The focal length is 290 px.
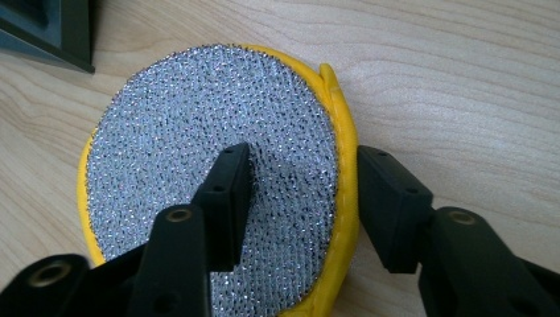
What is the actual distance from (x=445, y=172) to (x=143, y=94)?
12.7 centimetres

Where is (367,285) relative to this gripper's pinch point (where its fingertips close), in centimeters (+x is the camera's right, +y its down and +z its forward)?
(2.8, 4.6, 0.5)

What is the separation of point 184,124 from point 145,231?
4.2 centimetres

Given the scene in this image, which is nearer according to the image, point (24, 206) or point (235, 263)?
point (235, 263)

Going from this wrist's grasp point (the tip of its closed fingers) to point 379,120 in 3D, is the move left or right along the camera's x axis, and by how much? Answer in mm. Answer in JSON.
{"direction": "right", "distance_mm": 34}

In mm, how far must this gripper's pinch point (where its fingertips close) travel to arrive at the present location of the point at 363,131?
35

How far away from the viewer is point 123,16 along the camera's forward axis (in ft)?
0.522

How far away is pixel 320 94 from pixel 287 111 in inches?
0.53

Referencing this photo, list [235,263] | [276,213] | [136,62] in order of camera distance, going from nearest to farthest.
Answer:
[235,263] → [276,213] → [136,62]

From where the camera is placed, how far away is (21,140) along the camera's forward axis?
6.62 inches

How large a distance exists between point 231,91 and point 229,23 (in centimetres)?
5.5

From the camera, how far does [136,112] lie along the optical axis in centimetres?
11.8

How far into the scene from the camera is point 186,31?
0.149 m

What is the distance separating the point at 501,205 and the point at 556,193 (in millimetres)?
19

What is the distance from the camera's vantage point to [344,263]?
9.7 centimetres

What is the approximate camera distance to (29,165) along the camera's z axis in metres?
0.165

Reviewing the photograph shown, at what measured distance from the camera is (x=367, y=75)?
0.413 feet

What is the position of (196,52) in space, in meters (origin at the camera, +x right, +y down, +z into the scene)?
(-0.034, -0.043, 0.115)

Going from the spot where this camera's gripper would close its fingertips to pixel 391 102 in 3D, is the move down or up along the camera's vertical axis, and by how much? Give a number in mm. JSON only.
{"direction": "up", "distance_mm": 30}

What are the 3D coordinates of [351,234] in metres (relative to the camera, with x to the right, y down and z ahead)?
(0.023, 0.024, 0.092)

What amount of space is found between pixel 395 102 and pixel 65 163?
175 mm

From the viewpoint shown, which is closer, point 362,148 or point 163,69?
point 362,148

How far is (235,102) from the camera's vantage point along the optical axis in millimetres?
108

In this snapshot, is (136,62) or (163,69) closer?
(163,69)

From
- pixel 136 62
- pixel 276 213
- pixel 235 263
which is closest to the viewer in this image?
pixel 235 263

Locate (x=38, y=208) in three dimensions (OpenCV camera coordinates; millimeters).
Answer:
(-135, 28, 160)

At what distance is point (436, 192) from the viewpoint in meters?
0.115
